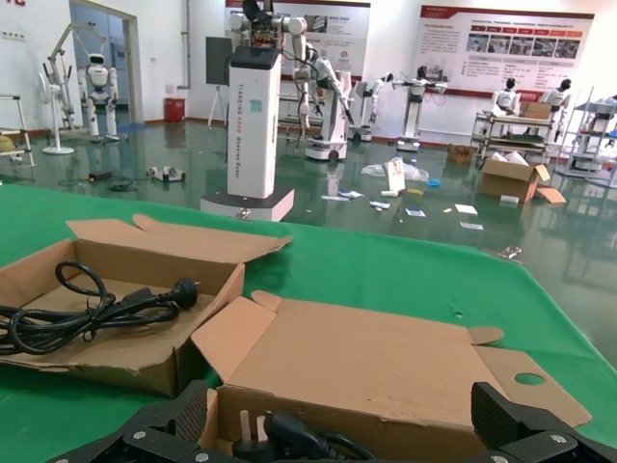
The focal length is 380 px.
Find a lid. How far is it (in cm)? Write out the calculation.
Position in the image: (200, 243)
Opposite edges: (69, 221), (272, 252)
Span in pixels = √((272 - 69)² + (252 - 221)²) = 205 px
True span ≈ 31.0 cm
Distance from the camera = focal length × true span / span in pixels = 380 × 31.0 / 205 = 57.5 cm
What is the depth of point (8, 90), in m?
4.26
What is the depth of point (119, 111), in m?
6.25
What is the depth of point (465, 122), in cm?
639.1
